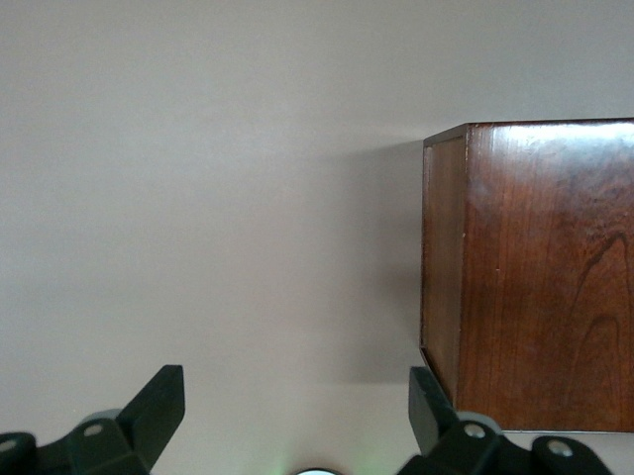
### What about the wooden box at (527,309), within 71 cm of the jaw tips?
yes

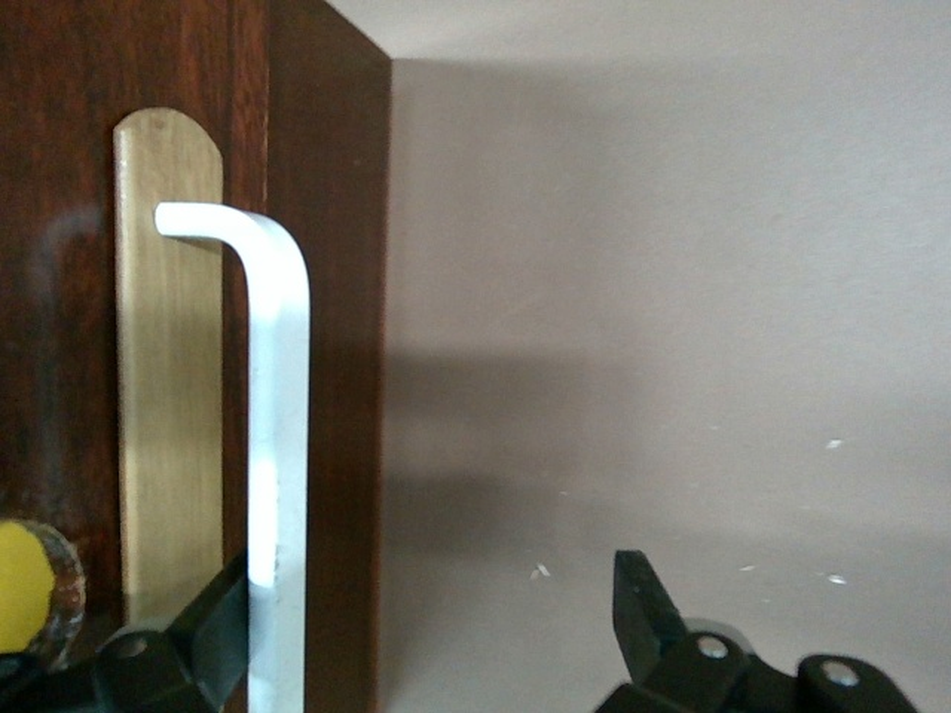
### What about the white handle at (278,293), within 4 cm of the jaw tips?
no

